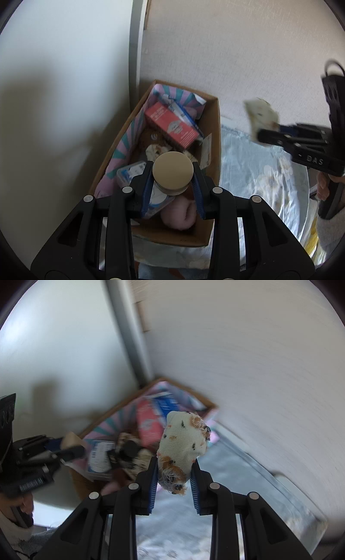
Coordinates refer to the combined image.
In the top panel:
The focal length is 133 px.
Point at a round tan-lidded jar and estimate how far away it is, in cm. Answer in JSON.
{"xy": [171, 173], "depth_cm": 10.1}
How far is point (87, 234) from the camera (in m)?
0.042
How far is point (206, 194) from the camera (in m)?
0.075
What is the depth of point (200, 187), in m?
0.082
